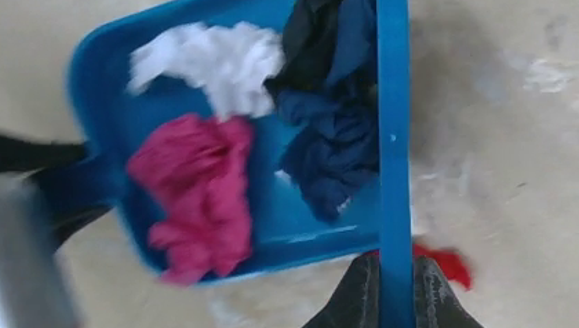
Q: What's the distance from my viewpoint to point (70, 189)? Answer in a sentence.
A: The estimated depth of point (70, 189) from the camera is 26.6 centimeters.
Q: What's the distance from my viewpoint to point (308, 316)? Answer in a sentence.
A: The estimated depth of point (308, 316) from the camera is 29.2 centimeters.
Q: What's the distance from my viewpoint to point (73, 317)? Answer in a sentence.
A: The estimated depth of point (73, 317) from the camera is 13.7 centimeters.
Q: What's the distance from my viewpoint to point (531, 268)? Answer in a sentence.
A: The estimated depth of point (531, 268) from the camera is 25.2 centimeters.
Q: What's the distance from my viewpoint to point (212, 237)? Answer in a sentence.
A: The estimated depth of point (212, 237) from the camera is 26.3 centimeters.
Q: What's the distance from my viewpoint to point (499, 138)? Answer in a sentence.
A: The estimated depth of point (499, 138) from the camera is 24.6 centimeters.
